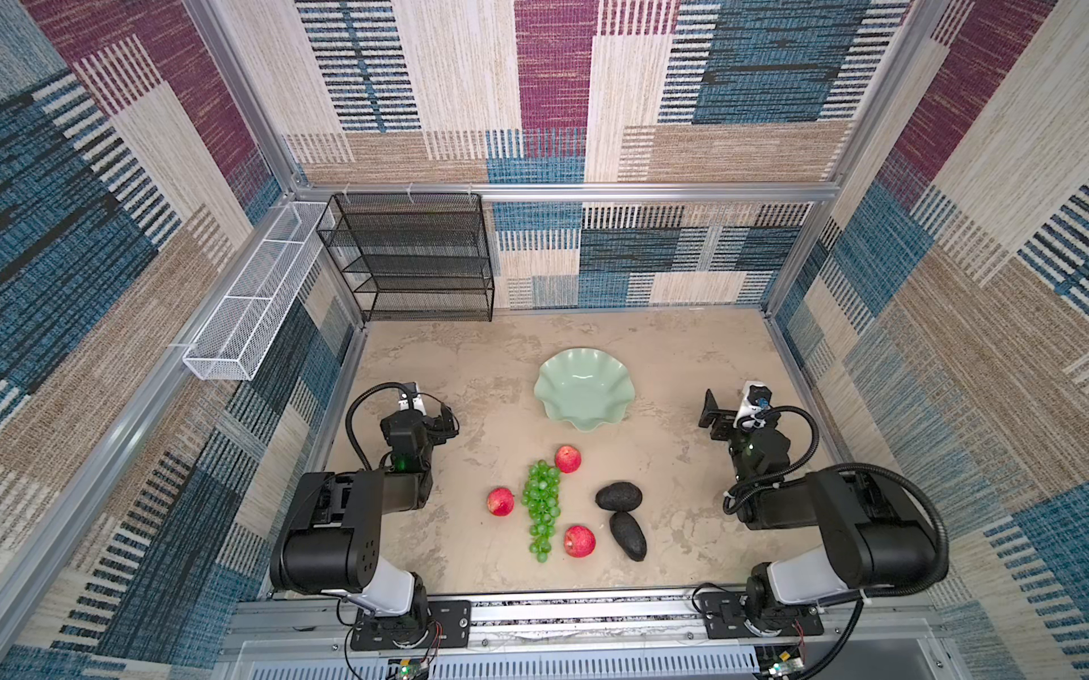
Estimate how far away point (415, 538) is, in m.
0.844
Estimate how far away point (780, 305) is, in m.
1.235
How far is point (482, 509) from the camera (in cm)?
86.4
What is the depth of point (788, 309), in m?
1.200
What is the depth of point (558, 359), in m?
1.052
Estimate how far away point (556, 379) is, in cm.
105.4
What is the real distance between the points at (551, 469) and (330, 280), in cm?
75.9
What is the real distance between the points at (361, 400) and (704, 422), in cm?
63.4
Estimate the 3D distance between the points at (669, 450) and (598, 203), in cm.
59.6
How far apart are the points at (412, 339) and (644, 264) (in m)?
0.665
